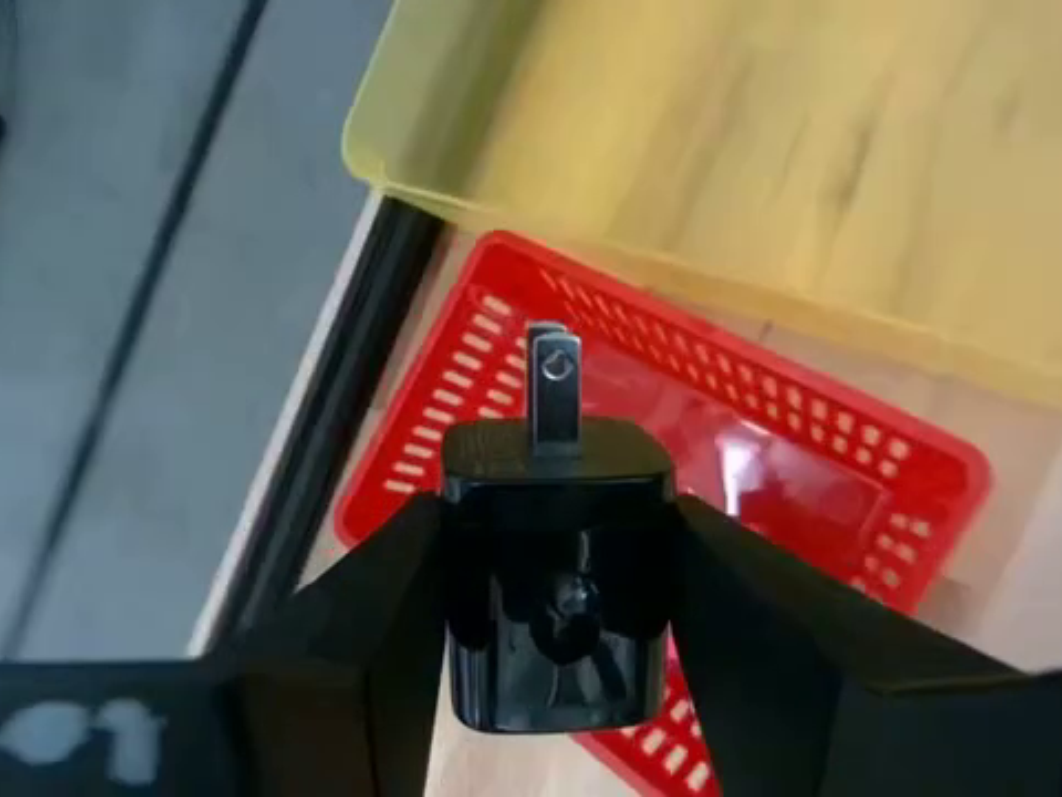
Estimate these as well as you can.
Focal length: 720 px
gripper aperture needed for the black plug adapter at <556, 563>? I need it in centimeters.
Best guess: 3 centimeters.
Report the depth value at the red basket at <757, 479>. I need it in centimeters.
Somewhere near 22 centimeters.
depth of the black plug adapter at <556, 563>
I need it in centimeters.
Close to 9 centimeters.
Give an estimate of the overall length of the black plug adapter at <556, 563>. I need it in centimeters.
About 6 centimeters, I think.
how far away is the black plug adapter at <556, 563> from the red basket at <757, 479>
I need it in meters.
I'd say 0.15 meters.
